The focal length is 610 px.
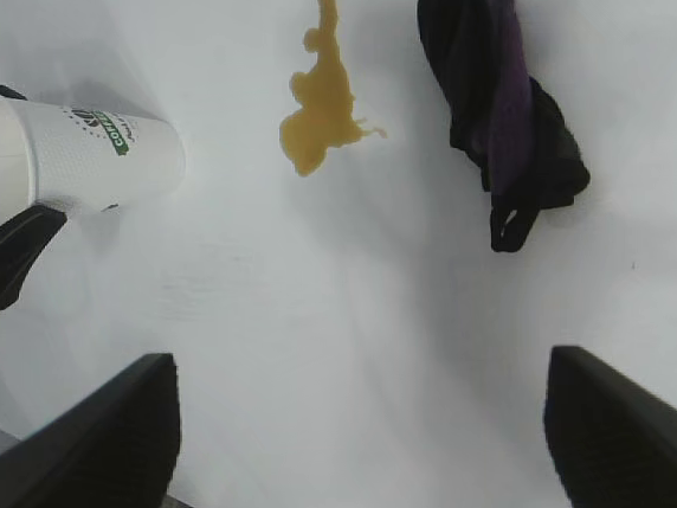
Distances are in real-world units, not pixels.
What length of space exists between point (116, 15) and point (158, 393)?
0.42 m

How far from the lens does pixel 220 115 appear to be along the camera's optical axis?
400 millimetres

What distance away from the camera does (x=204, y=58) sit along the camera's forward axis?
15.84 inches

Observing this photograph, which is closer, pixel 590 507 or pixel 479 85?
pixel 590 507

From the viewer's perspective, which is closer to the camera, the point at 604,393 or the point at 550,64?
the point at 604,393

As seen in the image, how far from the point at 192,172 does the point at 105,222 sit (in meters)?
0.11

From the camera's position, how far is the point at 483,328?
1.005 ft

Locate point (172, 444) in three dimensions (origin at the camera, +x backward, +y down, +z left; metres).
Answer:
(-0.119, 0.037, 0.032)

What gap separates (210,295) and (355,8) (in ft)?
0.71

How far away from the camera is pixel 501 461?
1.015 feet

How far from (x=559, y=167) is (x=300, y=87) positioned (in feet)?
0.56

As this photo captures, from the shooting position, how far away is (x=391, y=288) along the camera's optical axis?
1.105ft

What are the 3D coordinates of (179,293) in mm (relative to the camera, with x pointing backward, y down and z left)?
(-450, 29, 117)

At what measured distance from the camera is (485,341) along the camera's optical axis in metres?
0.31

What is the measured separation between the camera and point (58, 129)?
34.5 cm

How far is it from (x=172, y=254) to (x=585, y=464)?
1.257 ft

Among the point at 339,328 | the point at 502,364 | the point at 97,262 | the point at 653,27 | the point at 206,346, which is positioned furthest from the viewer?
the point at 97,262

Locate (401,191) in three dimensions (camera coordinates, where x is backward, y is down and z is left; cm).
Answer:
(-32.4, -3.4, -3.4)

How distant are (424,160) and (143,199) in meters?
0.21

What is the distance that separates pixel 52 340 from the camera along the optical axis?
569mm

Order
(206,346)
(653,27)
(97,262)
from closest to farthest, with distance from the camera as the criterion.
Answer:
(653,27) < (206,346) < (97,262)

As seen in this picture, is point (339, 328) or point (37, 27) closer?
point (339, 328)

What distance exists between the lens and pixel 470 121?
264 millimetres
